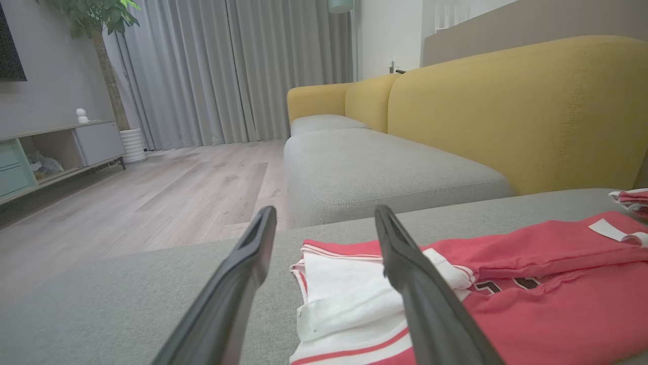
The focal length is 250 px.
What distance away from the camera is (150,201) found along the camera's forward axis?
1.554 m

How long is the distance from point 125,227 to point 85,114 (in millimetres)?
1747

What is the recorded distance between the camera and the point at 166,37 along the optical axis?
2.962 m

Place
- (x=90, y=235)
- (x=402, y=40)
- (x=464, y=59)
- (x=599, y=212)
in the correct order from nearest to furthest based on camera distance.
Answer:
(x=599, y=212) < (x=464, y=59) < (x=90, y=235) < (x=402, y=40)

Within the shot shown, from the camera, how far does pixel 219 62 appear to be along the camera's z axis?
312.9 cm

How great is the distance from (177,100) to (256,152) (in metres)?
1.484

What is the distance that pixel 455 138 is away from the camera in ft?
3.014

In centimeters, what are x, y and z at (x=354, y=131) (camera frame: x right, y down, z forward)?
(16.3, -33.4, 133.2)

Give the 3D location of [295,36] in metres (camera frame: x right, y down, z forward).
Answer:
(-0.365, -2.006, 3.141)

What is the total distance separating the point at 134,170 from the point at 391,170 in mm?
2652

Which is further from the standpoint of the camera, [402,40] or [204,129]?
[204,129]

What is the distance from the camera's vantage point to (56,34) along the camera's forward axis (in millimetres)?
2038

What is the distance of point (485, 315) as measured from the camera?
187 millimetres

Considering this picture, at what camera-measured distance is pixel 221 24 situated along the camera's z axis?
2.988 metres

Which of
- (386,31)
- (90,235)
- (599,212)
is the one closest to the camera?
(599,212)

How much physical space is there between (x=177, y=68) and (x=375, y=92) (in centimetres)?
276.7

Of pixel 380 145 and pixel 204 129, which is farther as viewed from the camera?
pixel 204 129

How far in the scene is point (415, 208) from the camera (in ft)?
1.881

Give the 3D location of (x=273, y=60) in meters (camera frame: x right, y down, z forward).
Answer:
(-0.662, -1.728, 3.204)

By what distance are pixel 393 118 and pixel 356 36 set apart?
213.3cm

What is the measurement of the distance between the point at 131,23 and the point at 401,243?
11.091ft

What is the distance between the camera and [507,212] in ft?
1.222

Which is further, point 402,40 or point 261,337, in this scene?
point 402,40
